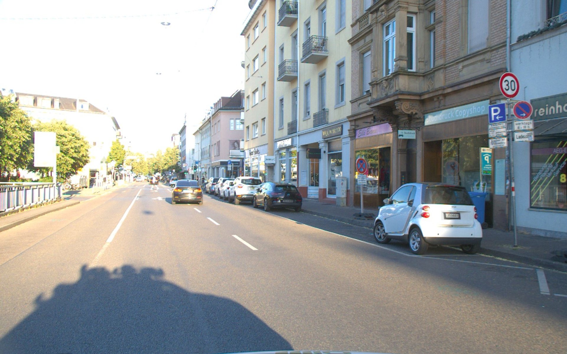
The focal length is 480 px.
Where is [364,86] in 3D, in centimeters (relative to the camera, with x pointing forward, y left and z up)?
(2393, -382, 420)

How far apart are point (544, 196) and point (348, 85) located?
13.9 meters

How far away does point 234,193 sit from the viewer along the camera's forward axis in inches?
1183

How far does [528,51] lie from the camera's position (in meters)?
13.3

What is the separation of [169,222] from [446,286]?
37.5ft

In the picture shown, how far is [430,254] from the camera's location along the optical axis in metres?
10.5

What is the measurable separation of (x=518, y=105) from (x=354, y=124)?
1347cm

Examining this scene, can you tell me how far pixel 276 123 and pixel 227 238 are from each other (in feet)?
91.7

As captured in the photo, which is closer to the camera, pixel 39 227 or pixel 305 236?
pixel 305 236

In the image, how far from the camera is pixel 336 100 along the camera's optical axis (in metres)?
27.0

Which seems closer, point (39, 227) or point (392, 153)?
point (39, 227)

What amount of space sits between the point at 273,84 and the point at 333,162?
52.0 feet

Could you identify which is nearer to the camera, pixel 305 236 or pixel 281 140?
pixel 305 236

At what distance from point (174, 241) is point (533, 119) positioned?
10.1m

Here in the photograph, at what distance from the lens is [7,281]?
7.51m

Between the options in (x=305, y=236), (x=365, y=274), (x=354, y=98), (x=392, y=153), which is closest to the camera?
(x=365, y=274)

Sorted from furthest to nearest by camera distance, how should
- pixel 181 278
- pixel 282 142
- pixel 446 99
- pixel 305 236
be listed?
pixel 282 142 > pixel 446 99 > pixel 305 236 > pixel 181 278

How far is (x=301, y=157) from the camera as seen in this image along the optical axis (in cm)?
3338

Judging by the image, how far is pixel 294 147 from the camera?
116 ft

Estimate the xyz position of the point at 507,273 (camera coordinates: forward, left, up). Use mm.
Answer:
(8396, -3863, -1675)

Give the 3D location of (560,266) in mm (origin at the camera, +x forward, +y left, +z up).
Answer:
(9096, -5189, -1686)

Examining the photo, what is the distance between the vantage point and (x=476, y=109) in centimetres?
1533

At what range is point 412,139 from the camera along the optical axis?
64.6 ft
